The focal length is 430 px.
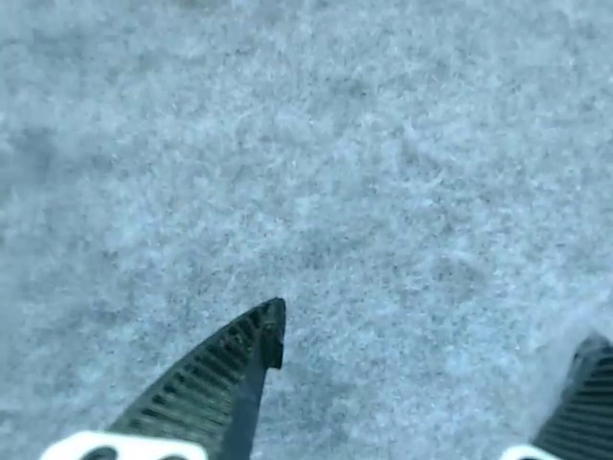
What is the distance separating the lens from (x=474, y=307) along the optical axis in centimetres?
13.3

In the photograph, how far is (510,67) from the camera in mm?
145

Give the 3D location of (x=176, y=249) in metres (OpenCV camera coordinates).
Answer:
(-0.045, 0.006, 0.138)

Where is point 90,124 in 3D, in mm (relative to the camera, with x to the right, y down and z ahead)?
(-76, -35, 145)

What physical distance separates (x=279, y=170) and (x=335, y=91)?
3.3 cm

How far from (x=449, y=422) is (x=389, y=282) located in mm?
44

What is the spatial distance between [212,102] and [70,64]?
5.1 cm

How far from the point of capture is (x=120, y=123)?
0.475 feet

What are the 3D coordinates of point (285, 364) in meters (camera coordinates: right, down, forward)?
(-0.010, 0.041, 0.132)

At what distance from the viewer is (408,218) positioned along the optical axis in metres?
0.138

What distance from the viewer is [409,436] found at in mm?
128

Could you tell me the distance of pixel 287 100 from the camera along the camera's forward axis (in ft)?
0.476

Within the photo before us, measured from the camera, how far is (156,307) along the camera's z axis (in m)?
0.136

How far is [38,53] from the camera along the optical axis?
0.149m

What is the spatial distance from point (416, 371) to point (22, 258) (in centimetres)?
12.9

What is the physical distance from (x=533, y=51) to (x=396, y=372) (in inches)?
4.54

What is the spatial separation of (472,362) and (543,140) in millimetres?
75

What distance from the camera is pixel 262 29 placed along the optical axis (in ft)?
0.490
